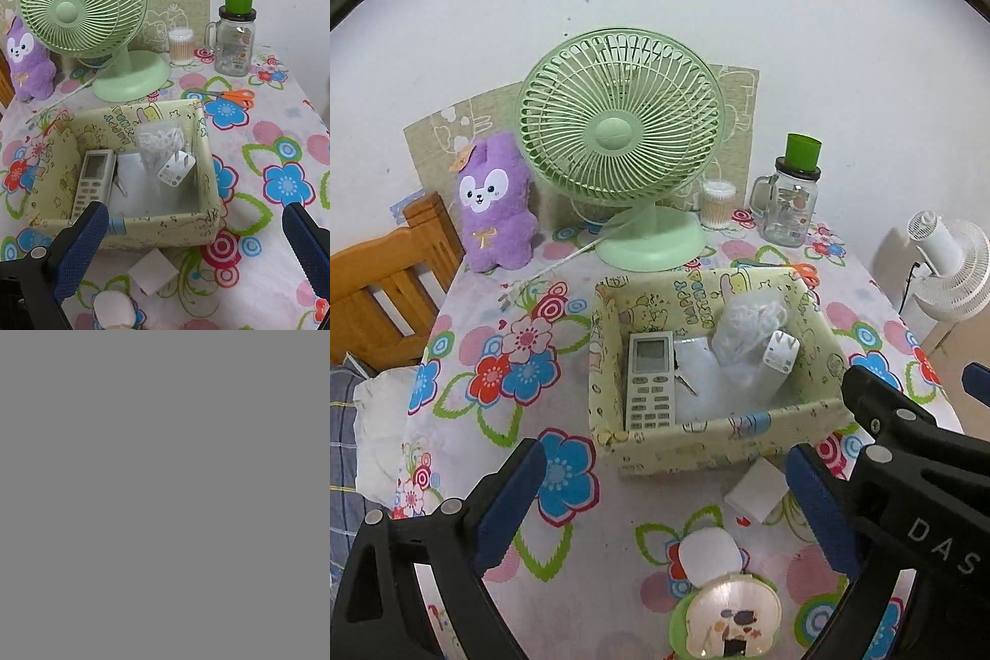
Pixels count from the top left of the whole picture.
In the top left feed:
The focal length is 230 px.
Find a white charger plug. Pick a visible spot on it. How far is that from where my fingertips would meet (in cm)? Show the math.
Where the fingertips would meet: at (196, 204), depth ≈ 12.9 cm
White charger plug: at (176, 171), depth ≈ 25.7 cm
Ahead = object depth - fingertip depth = 25.7 - 12.9 = 12.8 cm
Right of the fingertips ≈ -2.2 cm
Down from the fingertips ≈ -0.2 cm
Total distance = sqrt(ahead^2 + right^2 + down^2) = sqrt(12.8^2 + (-2.2)^2 + (-0.2)^2) = 13.0 cm
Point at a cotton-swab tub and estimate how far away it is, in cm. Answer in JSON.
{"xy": [181, 46], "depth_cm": 46.2}
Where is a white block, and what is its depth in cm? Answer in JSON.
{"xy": [154, 272], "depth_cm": 22.0}
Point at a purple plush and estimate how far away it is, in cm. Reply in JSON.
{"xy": [29, 57], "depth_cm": 38.4}
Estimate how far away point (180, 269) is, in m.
0.24
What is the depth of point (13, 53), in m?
0.37
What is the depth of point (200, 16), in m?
0.49
